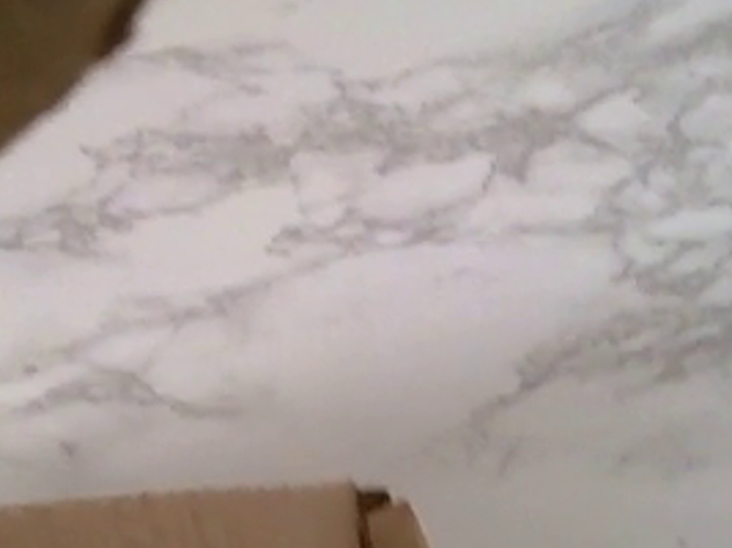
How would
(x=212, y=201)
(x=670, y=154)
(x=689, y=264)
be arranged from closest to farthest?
1. (x=689, y=264)
2. (x=670, y=154)
3. (x=212, y=201)

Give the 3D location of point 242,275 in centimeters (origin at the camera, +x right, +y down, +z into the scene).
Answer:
(-3.5, 0.0, 30.5)

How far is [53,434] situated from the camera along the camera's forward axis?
10.93 inches

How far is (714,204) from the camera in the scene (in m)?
0.281

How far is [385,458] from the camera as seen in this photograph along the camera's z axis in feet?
0.810

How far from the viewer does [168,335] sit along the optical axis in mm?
294

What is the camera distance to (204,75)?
1.277ft

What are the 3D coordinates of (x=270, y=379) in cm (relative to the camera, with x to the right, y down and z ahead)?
(-2.5, 2.7, 27.3)

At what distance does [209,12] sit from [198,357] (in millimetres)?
188

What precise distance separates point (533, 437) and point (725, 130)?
0.110 m

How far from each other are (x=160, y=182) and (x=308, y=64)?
7.0 cm

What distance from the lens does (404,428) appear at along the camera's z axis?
25.2 cm

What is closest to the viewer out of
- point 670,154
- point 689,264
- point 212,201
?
point 689,264

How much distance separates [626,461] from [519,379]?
0.108 feet

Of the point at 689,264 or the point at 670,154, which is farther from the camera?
the point at 670,154

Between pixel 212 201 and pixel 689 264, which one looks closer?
pixel 689 264

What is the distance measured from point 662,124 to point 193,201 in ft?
0.454

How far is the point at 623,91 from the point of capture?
322 mm

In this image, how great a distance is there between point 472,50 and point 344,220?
0.273 feet

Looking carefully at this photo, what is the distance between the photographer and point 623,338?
0.256m

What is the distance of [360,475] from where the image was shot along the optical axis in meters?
0.245

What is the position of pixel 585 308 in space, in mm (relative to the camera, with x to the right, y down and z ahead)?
(51, 8, 265)
